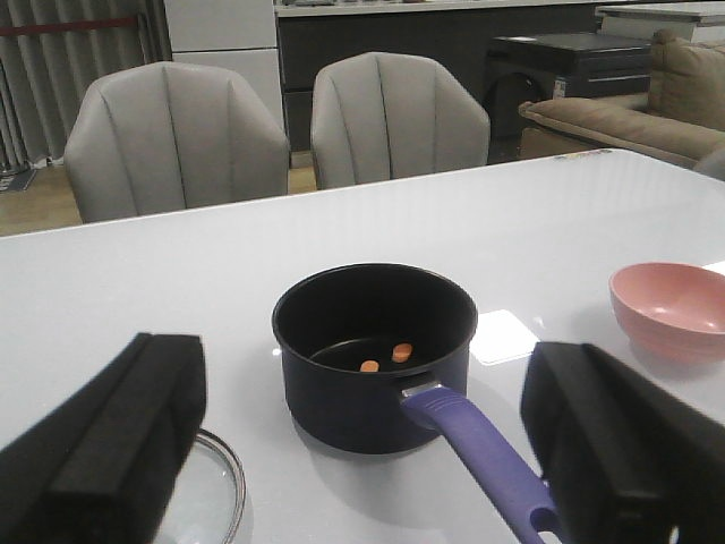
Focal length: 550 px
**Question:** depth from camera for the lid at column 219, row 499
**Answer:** Approximately 40.5 cm

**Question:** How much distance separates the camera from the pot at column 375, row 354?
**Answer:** Approximately 54.4 cm

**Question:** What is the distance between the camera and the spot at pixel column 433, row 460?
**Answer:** Approximately 43.0 cm

